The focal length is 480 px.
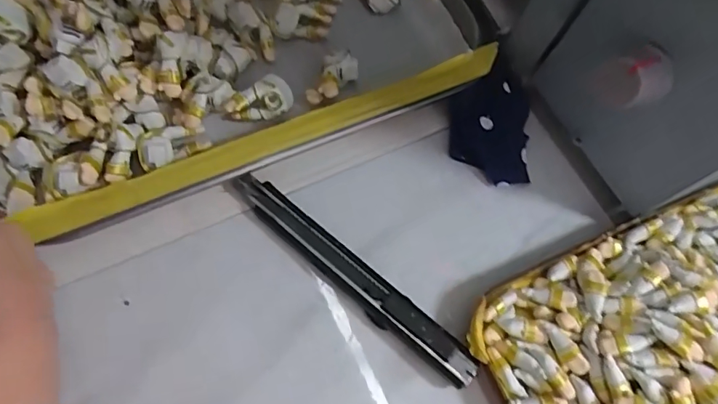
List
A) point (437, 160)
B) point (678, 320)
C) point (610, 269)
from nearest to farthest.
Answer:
point (678, 320), point (610, 269), point (437, 160)

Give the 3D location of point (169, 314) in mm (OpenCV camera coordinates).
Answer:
(-79, 47, 201)

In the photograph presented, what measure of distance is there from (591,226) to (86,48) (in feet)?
0.807

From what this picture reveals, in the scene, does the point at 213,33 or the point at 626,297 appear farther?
the point at 213,33

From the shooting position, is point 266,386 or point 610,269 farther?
point 610,269

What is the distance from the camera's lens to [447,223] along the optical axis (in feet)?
0.767

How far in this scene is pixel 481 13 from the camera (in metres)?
0.265

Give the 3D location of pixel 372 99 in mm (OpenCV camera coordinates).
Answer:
(6, -49, 228)

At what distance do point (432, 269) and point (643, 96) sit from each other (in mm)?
111

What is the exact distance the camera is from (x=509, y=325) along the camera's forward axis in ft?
0.659

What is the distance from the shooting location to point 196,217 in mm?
219

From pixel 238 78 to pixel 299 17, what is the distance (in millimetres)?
49

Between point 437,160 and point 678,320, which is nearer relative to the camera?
point 678,320

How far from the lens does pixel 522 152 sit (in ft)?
0.804

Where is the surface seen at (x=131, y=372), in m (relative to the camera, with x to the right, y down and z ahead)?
(-0.090, 0.067, 0.189)

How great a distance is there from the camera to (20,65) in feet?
0.688

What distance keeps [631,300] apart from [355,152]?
0.138 meters

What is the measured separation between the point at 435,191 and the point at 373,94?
0.056 meters

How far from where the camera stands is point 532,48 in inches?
9.67

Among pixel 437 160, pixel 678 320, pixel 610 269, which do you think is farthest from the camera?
pixel 437 160

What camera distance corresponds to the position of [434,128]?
247 mm

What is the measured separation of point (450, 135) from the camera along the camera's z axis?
0.815 ft

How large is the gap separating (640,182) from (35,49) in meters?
0.291
